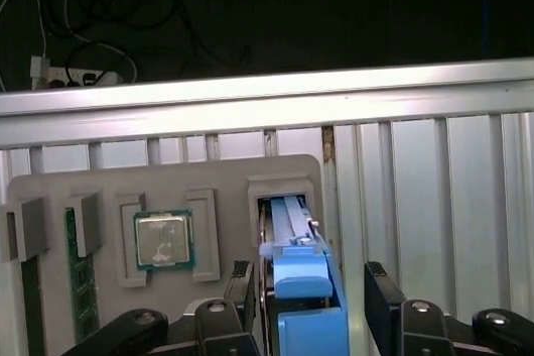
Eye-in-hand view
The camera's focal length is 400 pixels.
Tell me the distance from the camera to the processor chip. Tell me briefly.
Depth: 25.1 centimetres.
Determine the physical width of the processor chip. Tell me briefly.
About 3.4 centimetres across.
